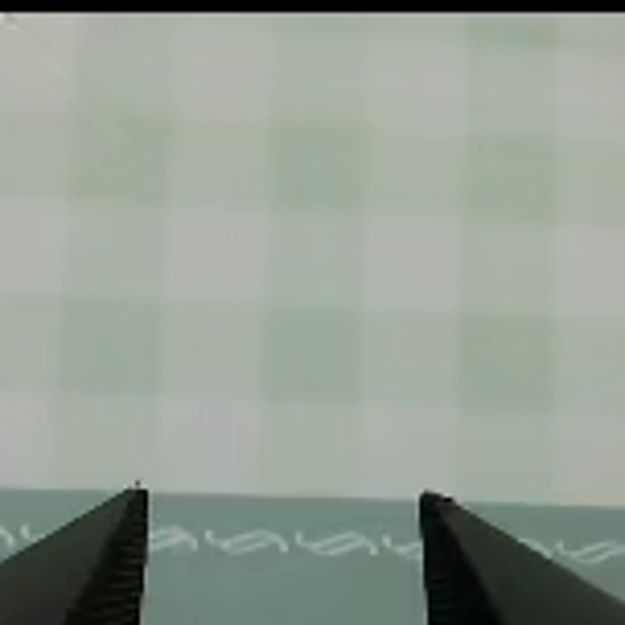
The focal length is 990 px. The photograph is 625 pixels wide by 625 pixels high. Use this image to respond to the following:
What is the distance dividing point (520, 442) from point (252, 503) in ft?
0.357

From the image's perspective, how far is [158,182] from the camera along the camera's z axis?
39.5 cm

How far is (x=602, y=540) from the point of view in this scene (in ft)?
1.276

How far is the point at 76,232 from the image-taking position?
1.275 ft

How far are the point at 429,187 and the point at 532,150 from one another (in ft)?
0.150

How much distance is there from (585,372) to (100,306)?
0.638ft

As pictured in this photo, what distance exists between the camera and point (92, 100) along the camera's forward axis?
1.306 ft

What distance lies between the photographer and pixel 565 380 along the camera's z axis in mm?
397

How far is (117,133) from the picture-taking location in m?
0.397

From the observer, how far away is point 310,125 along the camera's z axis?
40.4 centimetres

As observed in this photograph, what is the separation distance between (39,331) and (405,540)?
16.4 cm

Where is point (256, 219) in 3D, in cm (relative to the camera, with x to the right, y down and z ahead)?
(-2.2, -3.7, 39.6)

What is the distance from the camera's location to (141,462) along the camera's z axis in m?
0.377

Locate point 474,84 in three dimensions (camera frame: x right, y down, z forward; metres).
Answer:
(0.066, -0.093, 0.412)

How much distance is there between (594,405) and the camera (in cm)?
39.6

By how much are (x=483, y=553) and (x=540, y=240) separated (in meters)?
0.320

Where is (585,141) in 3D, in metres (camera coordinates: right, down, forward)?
(0.112, -0.070, 0.413)

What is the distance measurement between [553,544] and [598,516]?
22 millimetres
